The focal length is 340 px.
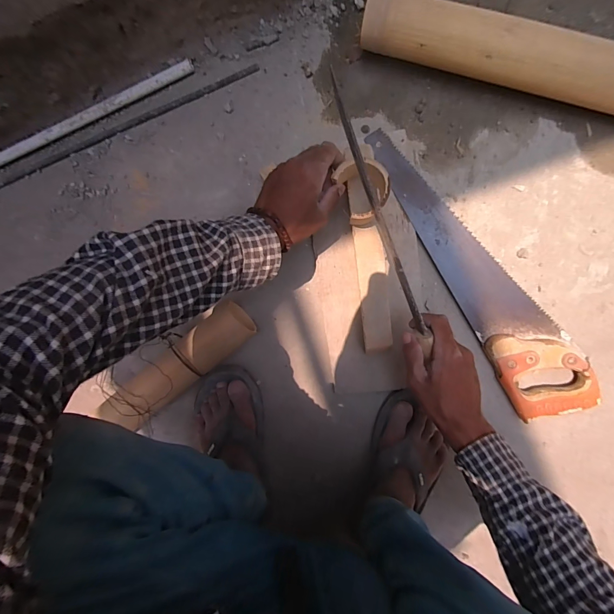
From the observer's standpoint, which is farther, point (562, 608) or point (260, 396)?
point (260, 396)

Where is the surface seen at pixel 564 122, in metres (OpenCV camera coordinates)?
(0.360, -0.258, 0.470)

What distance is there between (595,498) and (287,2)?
86.9cm

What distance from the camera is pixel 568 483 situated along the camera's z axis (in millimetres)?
519

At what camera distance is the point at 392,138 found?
19.28 inches

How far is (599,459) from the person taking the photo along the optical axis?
1.679 feet

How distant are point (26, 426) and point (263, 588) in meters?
0.295

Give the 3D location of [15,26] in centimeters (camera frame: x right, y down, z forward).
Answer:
(-32.6, -31.4, 37.7)

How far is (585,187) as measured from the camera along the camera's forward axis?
47.6cm

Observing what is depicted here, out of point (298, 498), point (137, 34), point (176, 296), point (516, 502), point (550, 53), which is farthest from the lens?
point (298, 498)

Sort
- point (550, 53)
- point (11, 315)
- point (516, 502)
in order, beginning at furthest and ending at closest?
point (550, 53) → point (516, 502) → point (11, 315)

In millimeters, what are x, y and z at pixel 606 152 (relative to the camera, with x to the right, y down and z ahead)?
(416, -214, 468)

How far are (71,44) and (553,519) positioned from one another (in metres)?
0.760

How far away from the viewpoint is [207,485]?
13.89 inches

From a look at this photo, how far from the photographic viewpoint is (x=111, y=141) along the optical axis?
0.546 m

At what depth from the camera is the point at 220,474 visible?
1.323ft

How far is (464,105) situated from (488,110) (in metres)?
0.034

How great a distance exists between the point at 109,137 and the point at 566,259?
28.56 inches

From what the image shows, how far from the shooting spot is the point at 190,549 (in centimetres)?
28.8

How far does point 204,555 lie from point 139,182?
529 millimetres

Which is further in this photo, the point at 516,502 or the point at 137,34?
the point at 137,34

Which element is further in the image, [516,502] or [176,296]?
[516,502]

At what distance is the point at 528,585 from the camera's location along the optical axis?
0.308 m
